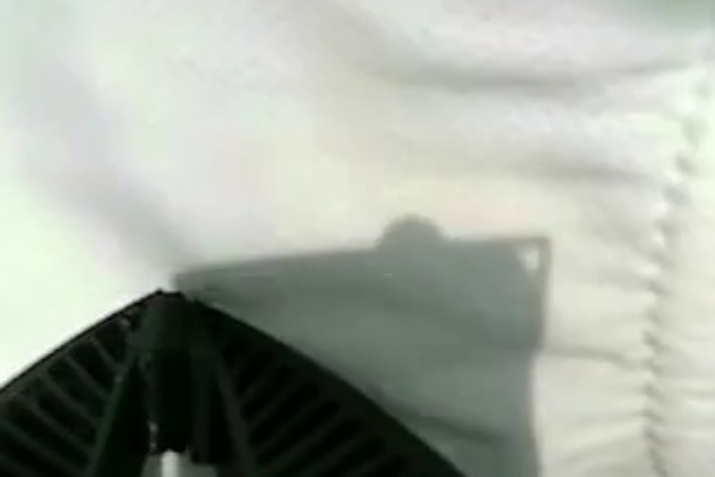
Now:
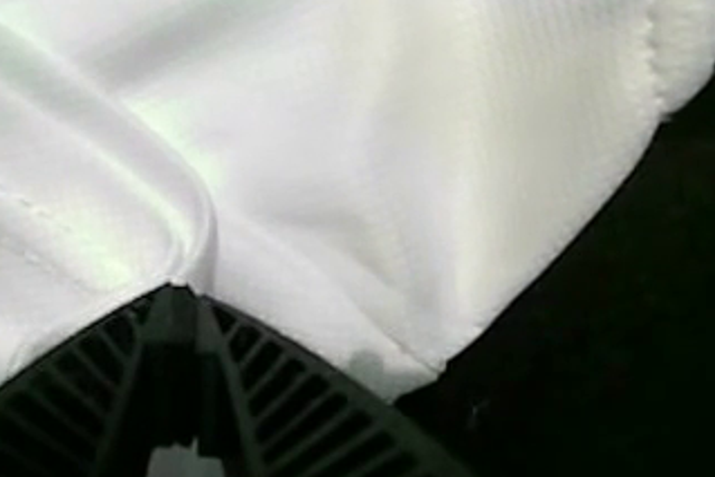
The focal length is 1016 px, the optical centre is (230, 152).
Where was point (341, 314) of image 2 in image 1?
out of view
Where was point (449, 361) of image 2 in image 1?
out of view
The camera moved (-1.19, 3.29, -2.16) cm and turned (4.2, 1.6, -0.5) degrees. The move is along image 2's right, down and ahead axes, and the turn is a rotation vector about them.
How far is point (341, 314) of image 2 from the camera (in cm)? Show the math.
Same point in image 1: out of view, so can't triangulate
Estimated depth ≈ 15.4 cm
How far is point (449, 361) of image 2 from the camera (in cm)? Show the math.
Same point in image 1: out of view, so can't triangulate
Estimated depth ≈ 16.5 cm
